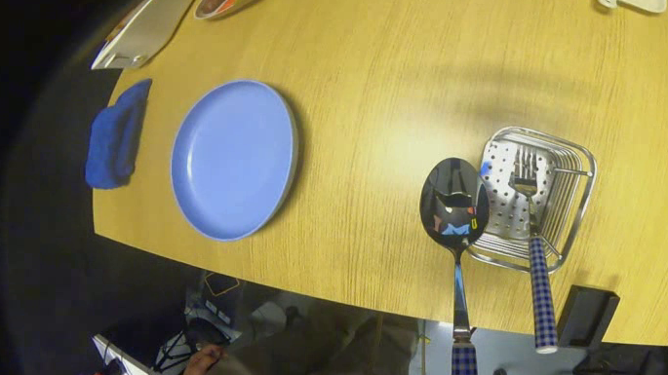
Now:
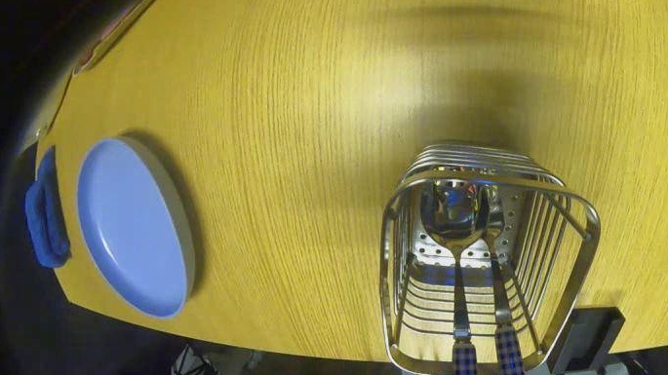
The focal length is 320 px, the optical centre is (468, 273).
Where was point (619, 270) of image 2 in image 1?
[616, 257]
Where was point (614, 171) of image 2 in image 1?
[615, 179]
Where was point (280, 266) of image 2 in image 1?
[358, 214]
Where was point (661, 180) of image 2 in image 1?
[648, 190]
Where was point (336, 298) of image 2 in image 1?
[395, 249]
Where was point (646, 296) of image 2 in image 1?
[637, 286]
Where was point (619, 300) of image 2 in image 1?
[616, 285]
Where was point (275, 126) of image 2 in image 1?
[395, 110]
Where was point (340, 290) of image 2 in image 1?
[401, 242]
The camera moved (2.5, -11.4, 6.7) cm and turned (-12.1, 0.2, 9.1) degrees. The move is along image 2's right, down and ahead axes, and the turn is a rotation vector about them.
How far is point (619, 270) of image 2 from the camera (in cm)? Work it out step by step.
Same point in image 1: (616, 257)
Lens distortion: too large to triangulate
Depth by eye: about 25.6 cm
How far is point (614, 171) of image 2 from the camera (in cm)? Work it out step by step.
Same point in image 1: (615, 179)
Lens distortion: too large to triangulate
Depth by eye: about 20.3 cm
